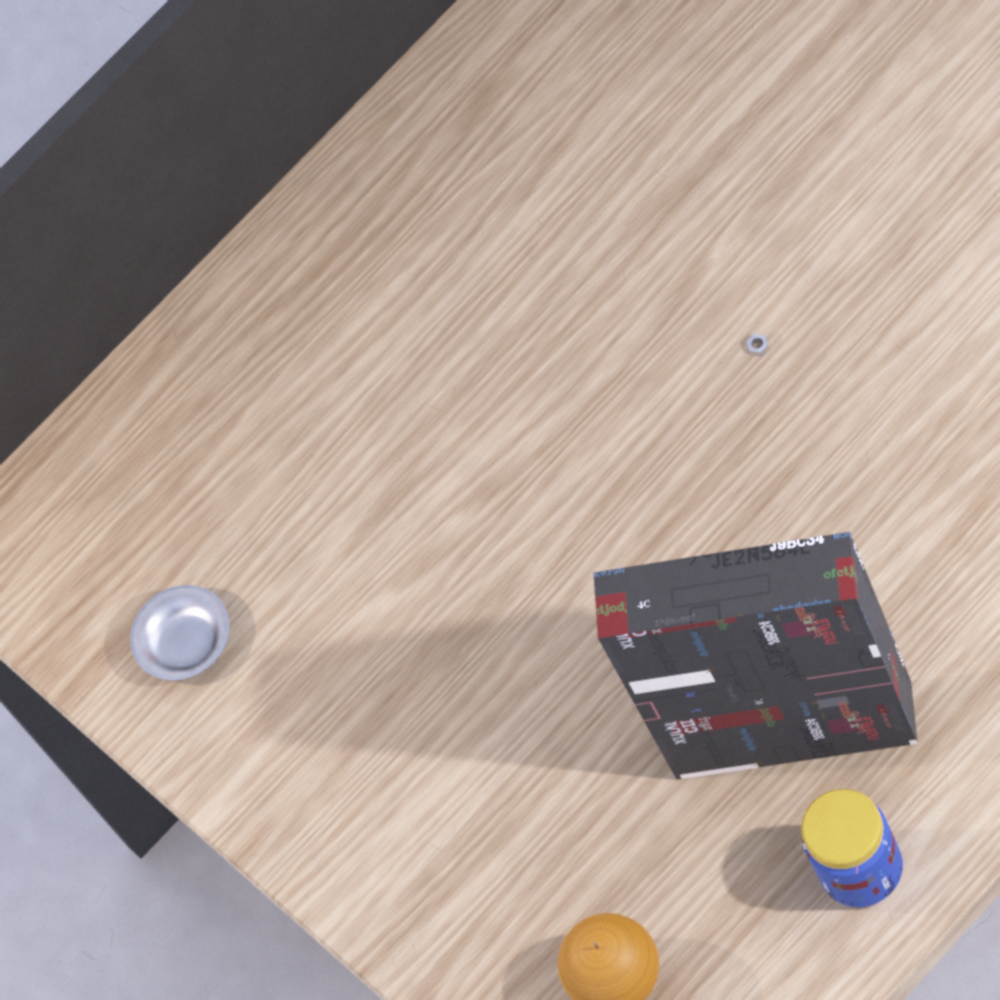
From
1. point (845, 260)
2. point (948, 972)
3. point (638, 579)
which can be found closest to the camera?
point (638, 579)

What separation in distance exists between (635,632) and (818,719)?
0.226 meters

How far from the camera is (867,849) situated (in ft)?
10.774

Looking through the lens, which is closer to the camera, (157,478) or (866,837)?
(866,837)

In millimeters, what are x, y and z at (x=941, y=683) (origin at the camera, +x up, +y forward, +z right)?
(-145, 3432, 350)

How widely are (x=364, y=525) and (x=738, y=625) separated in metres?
0.517

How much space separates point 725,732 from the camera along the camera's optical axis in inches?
132.85

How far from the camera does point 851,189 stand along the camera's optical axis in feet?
11.978

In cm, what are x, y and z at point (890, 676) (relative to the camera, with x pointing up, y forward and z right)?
(-13.5, 330.4, 29.8)

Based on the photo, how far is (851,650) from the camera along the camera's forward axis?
3.253m

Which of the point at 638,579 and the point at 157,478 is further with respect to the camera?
the point at 157,478

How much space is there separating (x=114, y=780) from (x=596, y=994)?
969 mm

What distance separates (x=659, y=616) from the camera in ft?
10.517

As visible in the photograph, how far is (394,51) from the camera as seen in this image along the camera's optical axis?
381.2 centimetres

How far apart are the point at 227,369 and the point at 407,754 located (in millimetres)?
412

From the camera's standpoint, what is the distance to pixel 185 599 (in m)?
3.624

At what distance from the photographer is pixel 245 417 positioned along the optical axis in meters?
3.701
